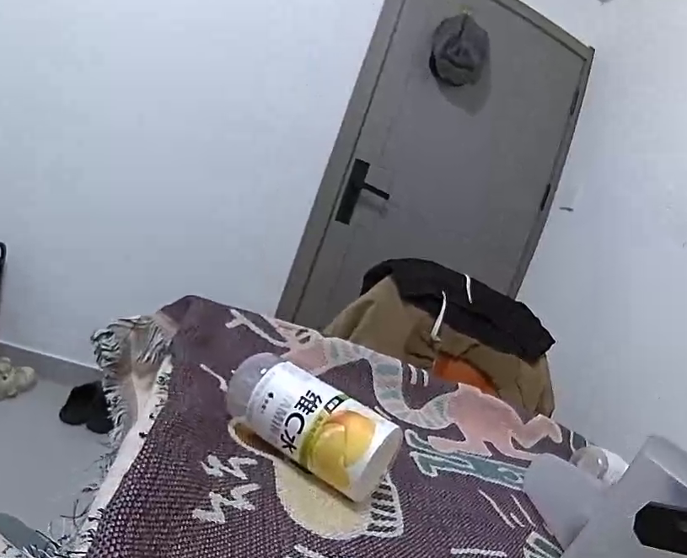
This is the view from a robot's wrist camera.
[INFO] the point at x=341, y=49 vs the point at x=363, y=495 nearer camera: The point at x=363, y=495
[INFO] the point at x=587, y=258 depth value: 5.7 feet
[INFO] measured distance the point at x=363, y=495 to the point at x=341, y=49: 5.7 feet
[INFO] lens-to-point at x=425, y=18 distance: 5.9 feet
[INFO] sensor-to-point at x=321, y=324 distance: 6.4 feet
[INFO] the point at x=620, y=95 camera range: 5.7 feet
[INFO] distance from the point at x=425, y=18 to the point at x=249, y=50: 2.2 feet
